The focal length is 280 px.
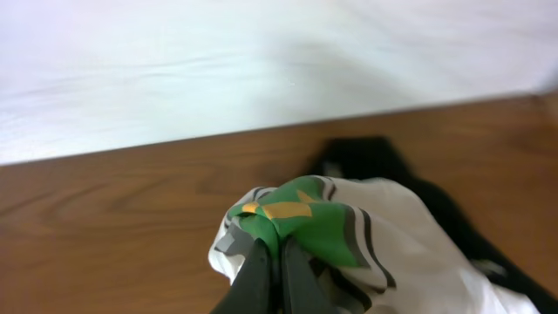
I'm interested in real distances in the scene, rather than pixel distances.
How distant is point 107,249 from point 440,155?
19.88 inches

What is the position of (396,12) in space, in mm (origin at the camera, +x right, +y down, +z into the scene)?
(134, -160, 314)

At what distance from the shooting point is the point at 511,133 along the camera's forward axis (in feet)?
1.422

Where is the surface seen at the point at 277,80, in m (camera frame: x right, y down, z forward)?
(0.002, -0.102, 0.384)

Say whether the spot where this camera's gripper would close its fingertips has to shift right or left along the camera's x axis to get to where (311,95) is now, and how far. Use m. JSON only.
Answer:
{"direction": "right", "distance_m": 0.052}

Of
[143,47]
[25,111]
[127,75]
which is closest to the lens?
[143,47]

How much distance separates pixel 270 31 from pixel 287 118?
15.9 cm

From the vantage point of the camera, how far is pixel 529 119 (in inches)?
17.46

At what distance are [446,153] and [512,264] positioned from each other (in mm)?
163

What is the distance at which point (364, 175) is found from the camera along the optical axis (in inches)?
16.08

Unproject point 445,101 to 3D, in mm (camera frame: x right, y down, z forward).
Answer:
(276, -89, 461)

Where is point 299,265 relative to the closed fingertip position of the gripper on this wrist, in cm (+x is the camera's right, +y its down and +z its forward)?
(0.6, -0.7, -2.3)

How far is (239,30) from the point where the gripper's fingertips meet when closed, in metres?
0.284

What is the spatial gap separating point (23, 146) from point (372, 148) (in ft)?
1.828

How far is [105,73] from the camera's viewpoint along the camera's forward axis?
1.138 ft

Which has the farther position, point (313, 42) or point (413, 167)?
point (413, 167)

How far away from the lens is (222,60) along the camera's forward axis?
34.7cm

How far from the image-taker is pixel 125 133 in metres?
0.449

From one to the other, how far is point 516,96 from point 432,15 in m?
0.273

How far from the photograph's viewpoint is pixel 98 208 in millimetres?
430

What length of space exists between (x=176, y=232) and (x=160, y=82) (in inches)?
8.15

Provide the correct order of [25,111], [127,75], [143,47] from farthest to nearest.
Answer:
[25,111] > [127,75] > [143,47]

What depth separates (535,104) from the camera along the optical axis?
1.502ft

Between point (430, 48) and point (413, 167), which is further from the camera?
point (413, 167)

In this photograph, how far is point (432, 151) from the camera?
43.0 cm

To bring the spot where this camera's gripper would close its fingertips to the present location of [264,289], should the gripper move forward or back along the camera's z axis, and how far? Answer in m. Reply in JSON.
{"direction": "back", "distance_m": 0.032}
